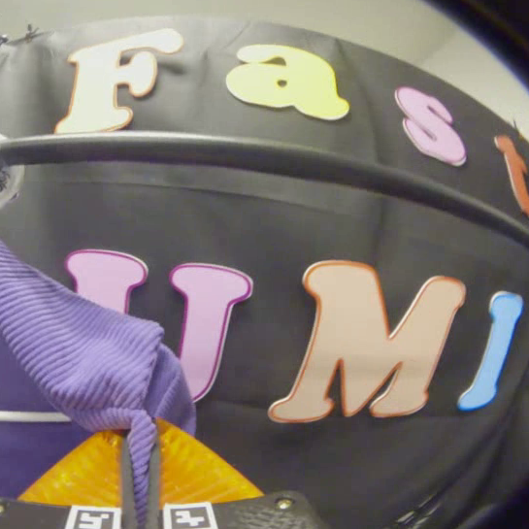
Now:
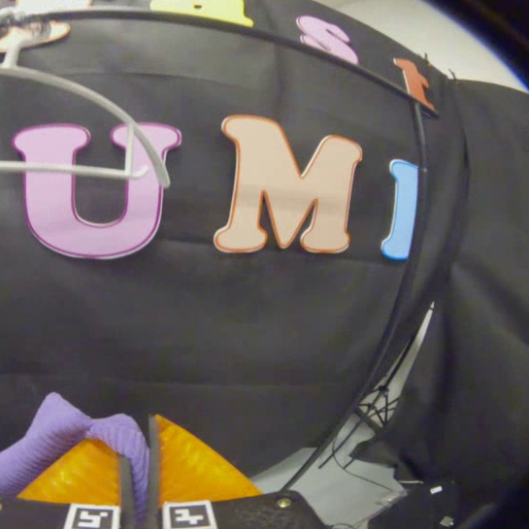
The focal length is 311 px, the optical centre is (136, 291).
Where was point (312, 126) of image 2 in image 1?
[412, 261]
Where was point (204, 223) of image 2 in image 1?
[263, 385]
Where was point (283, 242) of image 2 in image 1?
[350, 410]
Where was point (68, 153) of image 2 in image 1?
[122, 291]
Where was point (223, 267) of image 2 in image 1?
[274, 428]
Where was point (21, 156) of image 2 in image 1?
[74, 284]
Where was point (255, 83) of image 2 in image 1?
[351, 207]
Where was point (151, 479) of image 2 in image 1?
on the gripper
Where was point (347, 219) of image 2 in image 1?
[430, 379]
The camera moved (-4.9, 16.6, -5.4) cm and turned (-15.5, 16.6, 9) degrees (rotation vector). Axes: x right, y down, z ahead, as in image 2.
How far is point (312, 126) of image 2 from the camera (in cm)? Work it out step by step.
Same point in image 1: (412, 261)
Lens distortion: too large to triangulate
Estimated depth ≈ 46.7 cm
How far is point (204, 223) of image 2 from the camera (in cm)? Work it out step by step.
Same point in image 1: (263, 385)
Lens distortion: too large to triangulate
Estimated depth ≈ 55.4 cm
